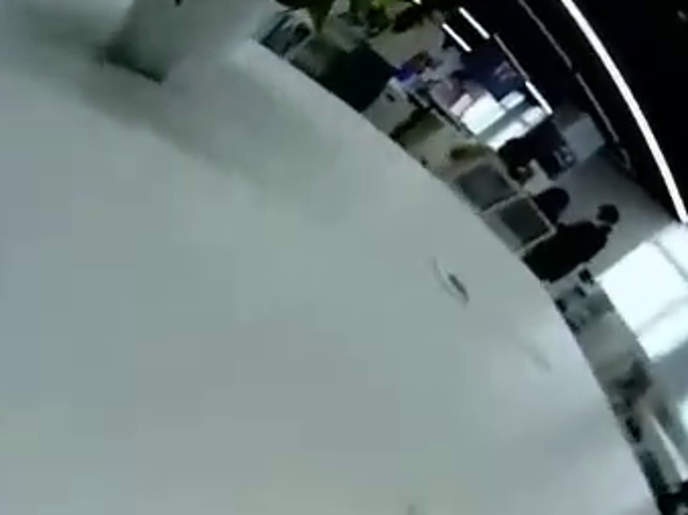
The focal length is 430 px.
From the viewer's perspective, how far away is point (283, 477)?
17.7 cm

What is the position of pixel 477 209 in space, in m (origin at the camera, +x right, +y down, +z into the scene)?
(0.824, -0.326, 2.632)

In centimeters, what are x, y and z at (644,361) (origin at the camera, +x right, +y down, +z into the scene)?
(325.7, 96.4, 376.3)

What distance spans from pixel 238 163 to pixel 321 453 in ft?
0.868

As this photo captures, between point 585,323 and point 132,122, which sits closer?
point 132,122

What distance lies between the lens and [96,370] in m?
0.155

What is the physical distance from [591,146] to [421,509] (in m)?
6.370

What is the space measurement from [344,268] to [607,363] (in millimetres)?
4839

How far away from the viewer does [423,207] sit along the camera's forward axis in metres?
0.736

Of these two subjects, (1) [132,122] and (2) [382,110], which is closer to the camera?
(1) [132,122]

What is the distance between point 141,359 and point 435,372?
0.251m

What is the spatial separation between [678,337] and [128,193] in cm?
509.2

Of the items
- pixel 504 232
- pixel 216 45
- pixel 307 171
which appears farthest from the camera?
pixel 504 232

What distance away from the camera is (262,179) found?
0.384m

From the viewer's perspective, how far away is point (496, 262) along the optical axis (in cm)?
88.7

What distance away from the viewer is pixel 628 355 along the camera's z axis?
394.2cm

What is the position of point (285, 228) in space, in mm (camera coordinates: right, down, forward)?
(-47, -25, 347)

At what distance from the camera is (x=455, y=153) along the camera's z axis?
102.93 inches

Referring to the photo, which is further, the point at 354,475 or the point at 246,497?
the point at 354,475

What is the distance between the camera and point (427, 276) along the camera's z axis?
1.649 feet

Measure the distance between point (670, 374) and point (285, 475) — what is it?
4.874 meters

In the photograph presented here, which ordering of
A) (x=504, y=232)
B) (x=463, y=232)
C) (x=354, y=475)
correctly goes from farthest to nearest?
(x=504, y=232), (x=463, y=232), (x=354, y=475)

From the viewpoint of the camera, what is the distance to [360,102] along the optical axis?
261.4 cm
